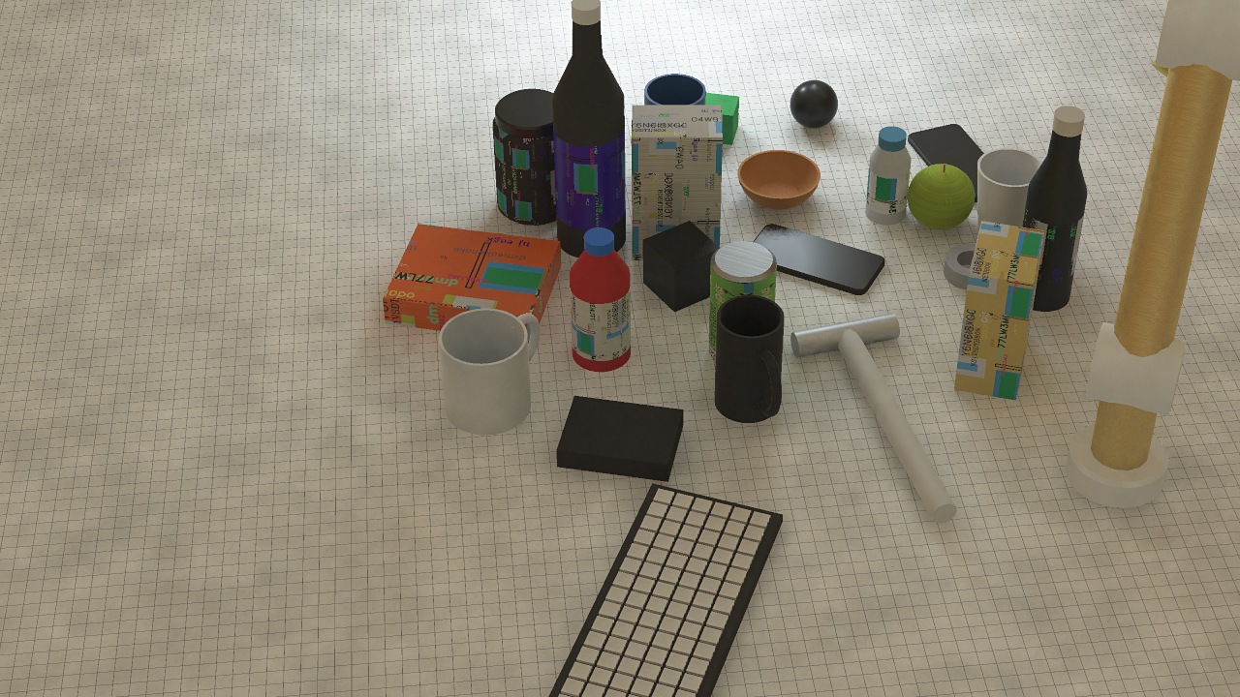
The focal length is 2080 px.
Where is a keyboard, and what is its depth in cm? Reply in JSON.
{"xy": [671, 599], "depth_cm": 188.0}
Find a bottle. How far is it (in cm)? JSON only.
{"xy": [588, 138], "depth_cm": 217.5}
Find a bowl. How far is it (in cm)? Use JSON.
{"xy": [778, 178], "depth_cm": 237.8}
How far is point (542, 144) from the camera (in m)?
2.250
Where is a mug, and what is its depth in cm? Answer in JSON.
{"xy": [749, 358], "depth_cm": 202.2}
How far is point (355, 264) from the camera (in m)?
2.277
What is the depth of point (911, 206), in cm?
229.6
